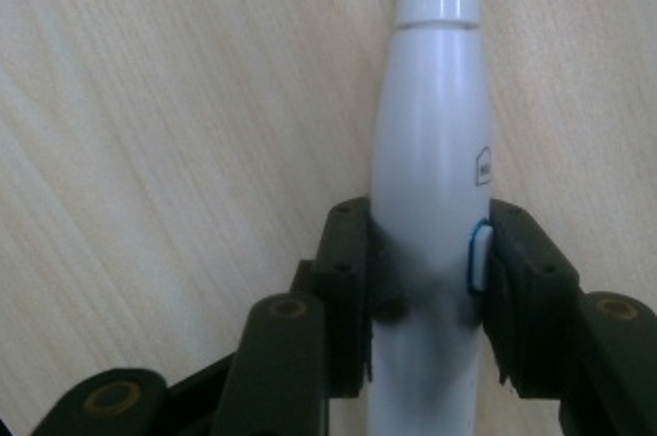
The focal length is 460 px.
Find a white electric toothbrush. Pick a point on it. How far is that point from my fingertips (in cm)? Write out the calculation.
Where the fingertips would meet: at (417, 229), depth: about 11.2 cm
White electric toothbrush: at (429, 193), depth: about 8.3 cm
Forward = object depth - fingertip depth = 8.3 - 11.2 = -2.9 cm
Right of the fingertips: about 0.0 cm
Down from the fingertips: about -0.8 cm
Straight-line distance = sqrt(forward^2 + right^2 + down^2) = sqrt((-2.9)^2 + 0.0^2 + (-0.8)^2) = 3.0 cm
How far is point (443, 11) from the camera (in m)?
0.079
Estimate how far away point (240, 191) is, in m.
0.117
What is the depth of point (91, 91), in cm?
11.1
